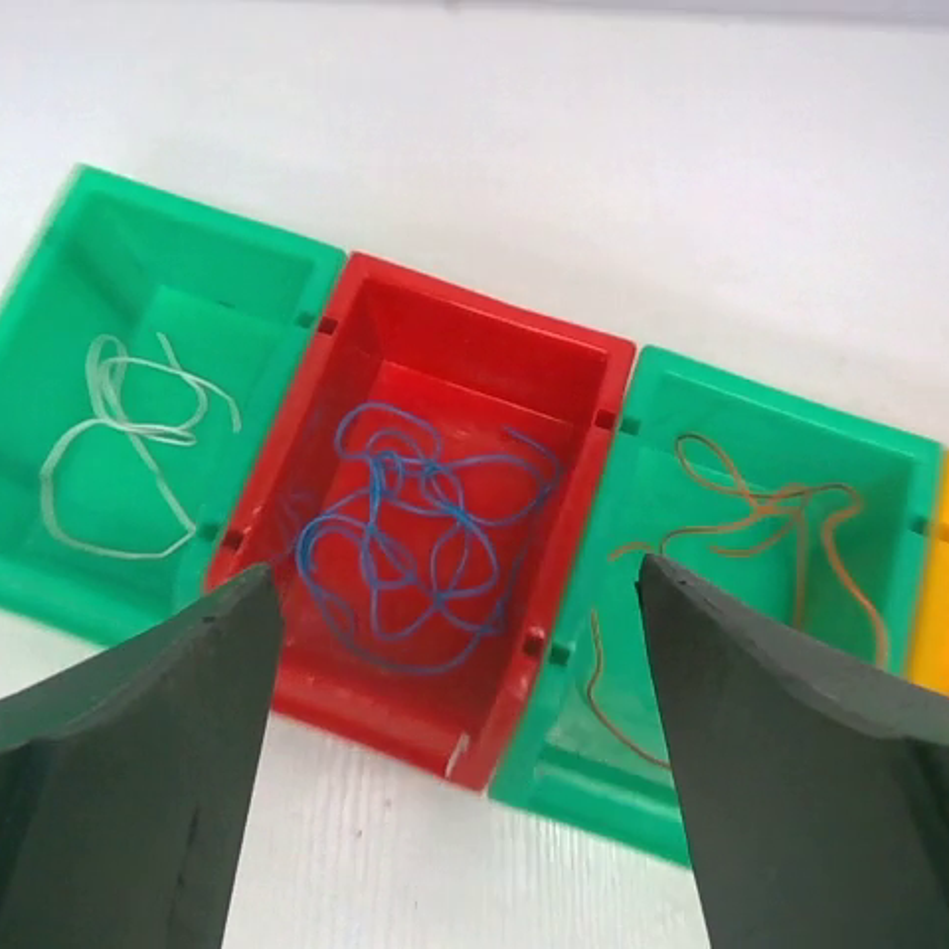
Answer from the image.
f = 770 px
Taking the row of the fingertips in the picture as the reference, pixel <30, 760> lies below it.
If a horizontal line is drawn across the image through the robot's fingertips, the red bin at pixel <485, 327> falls above it.
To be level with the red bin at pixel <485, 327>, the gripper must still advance 162 millimetres.
